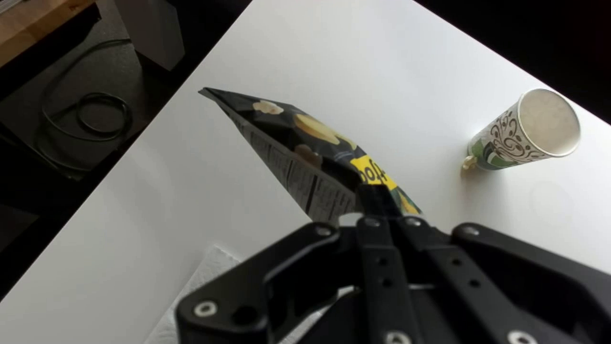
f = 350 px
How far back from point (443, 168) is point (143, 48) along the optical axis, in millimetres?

514 mm.

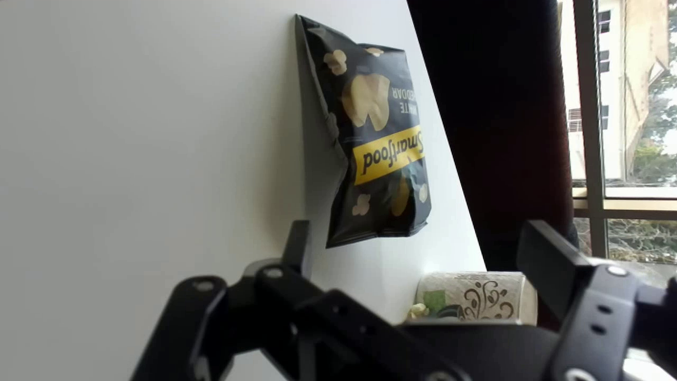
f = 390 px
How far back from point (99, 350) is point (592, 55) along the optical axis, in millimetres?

731 mm.

